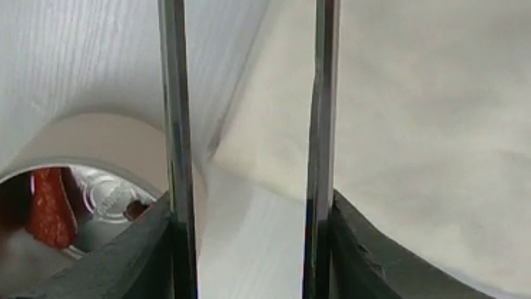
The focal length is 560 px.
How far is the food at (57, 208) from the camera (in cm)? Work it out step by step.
Physical size ≈ 2.3 cm
Endpoints: (30, 208), (72, 208)
Apparent size = 72 - 30 = 42 px
Distance = focal length × physical size / apparent size = 560 × 2.3 / 42 = 30.7 cm
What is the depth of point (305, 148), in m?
0.301
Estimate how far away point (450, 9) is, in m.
0.264
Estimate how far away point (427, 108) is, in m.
0.289
